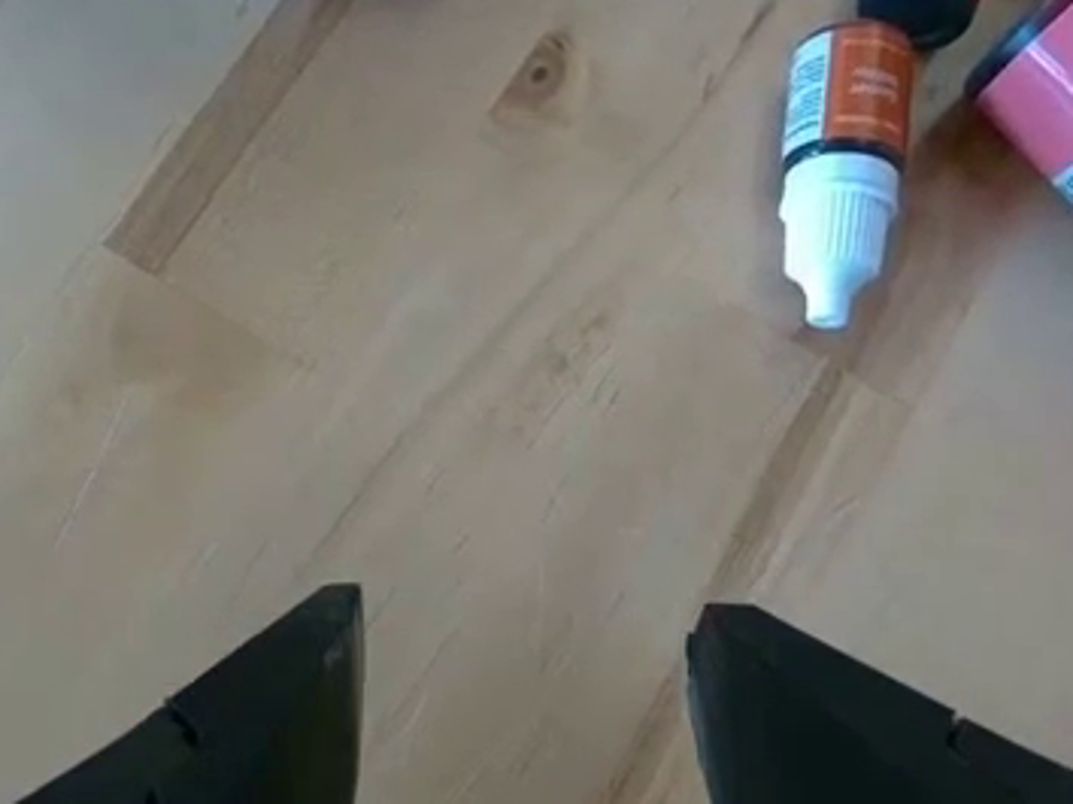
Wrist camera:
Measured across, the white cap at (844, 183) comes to 1.5 cm.
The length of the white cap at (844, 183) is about 2.7 cm.
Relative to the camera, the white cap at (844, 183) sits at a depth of 15.1 cm.
